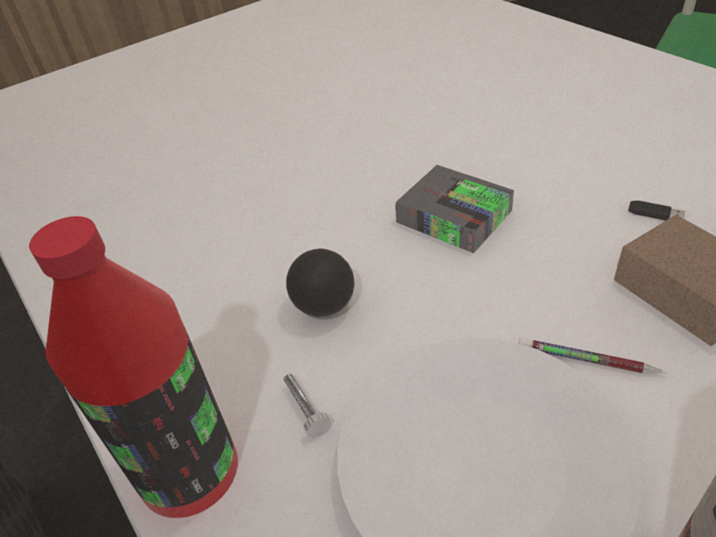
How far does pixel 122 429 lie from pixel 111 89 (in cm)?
68.3

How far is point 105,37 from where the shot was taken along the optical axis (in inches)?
109.92

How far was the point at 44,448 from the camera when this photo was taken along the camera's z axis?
1442mm

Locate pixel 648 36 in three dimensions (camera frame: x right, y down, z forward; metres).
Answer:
(1.264, -1.008, 2.707)

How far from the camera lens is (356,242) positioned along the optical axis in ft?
1.942

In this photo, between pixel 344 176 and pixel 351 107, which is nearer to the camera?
pixel 344 176

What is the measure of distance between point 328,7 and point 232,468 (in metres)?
0.845

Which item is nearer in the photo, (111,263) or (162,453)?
(111,263)

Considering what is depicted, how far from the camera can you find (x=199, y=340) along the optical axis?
0.519 m

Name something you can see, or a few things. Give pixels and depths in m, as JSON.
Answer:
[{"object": "USB stick", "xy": [653, 210], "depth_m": 0.574}, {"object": "box", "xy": [454, 207], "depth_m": 0.576}]

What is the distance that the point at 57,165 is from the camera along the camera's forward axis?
74.4 cm

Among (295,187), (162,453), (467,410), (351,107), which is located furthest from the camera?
(351,107)

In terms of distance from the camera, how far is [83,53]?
2.814 meters

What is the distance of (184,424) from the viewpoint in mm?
354

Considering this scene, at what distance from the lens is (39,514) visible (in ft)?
4.341

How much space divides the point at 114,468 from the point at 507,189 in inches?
16.08

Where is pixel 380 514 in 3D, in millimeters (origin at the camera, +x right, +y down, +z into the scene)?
(14, 151, 382)

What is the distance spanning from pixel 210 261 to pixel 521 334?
0.962 ft
